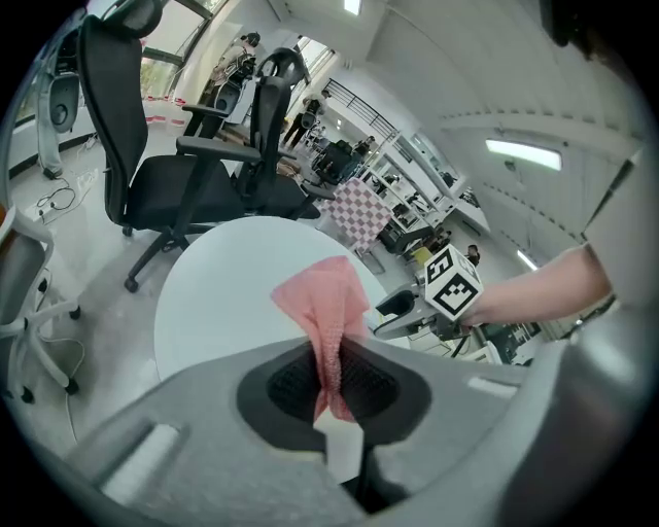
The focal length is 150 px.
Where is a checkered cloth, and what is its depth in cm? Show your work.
Pixel: (357, 211)
Opposite edges: (335, 192), (377, 234)
Size in pixels = sqrt((377 - 335)^2 + (234 - 192)^2) = 59 px
Real size ≈ 70.4 cm
Depth = focal length * real size / size in pixels = 150 * 70.4 / 59 = 179.0 cm
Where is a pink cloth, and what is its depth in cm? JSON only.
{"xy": [323, 296], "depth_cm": 9.4}
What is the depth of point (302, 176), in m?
3.172
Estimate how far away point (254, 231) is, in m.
0.279
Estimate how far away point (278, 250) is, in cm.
29.0
